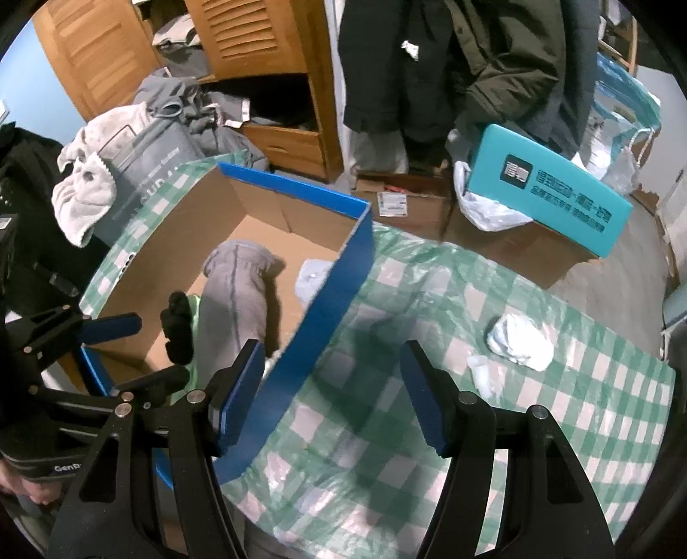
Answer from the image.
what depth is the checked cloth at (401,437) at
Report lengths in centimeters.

Approx. 22.2 cm

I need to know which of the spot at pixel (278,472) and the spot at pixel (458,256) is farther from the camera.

The spot at pixel (458,256)

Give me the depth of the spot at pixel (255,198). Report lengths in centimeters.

Approx. 33.1 cm

